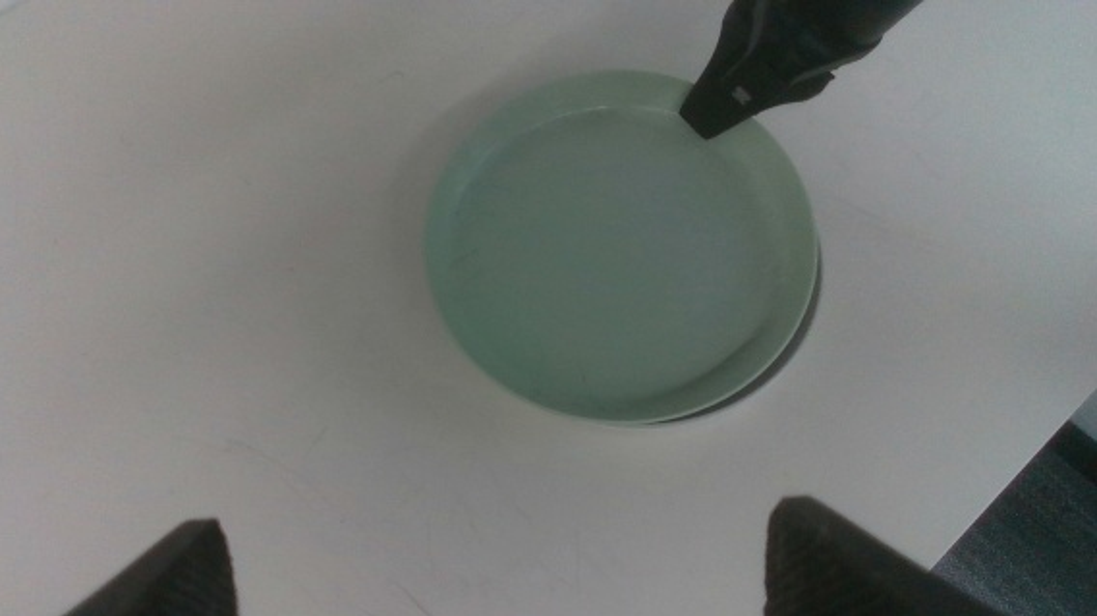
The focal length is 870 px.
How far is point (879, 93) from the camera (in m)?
0.496
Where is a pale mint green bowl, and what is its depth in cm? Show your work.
Location: (613, 244)
Endpoints: (428, 221), (817, 270)
Apparent size = √((817 - 428)² + (270 - 221)²) = 392 px
Real size ≈ 19.5 cm
Distance from the camera = focal length · real size / apparent size = 870 · 19.5 / 392 = 43.3 cm
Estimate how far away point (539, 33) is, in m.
0.536
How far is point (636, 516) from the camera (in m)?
0.398
